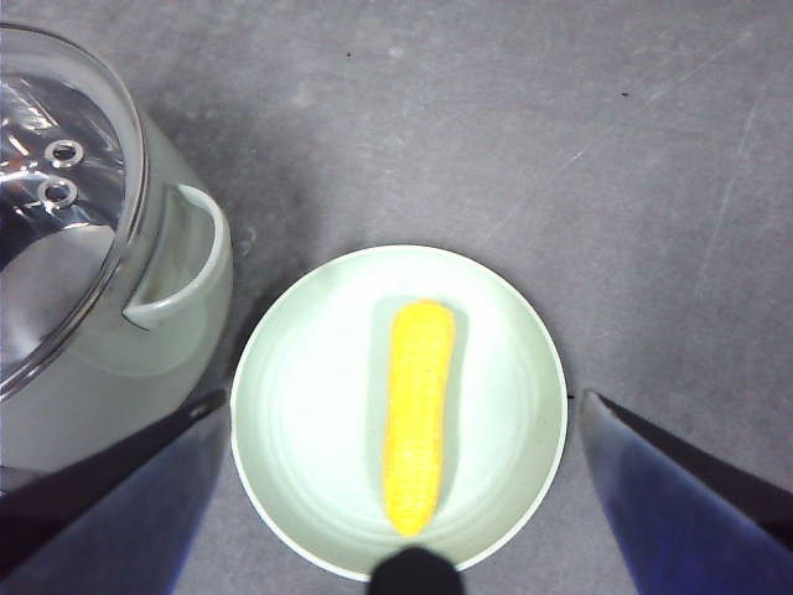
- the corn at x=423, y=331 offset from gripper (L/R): right: 1.1cm
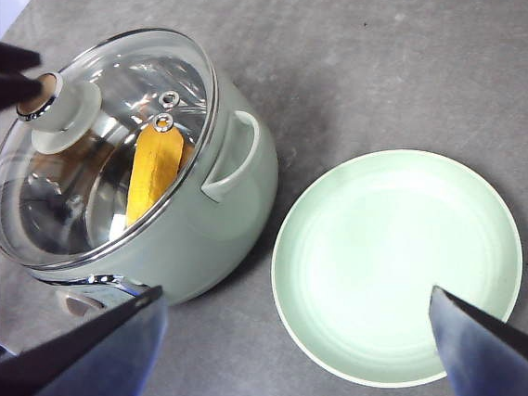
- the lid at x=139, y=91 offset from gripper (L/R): left: 16.3cm
